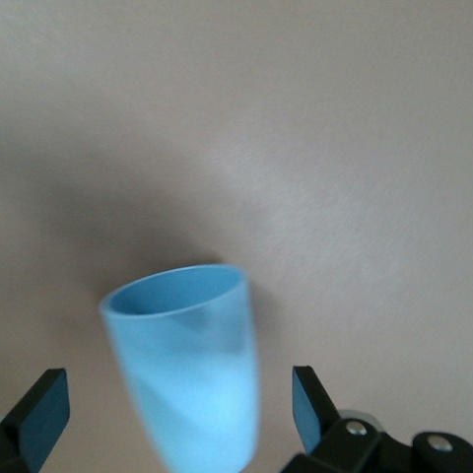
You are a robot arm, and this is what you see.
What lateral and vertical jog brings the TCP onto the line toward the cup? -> I'd say 0.0in to the left and 0.8in up.
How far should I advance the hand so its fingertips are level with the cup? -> About 0.4in, forward only.
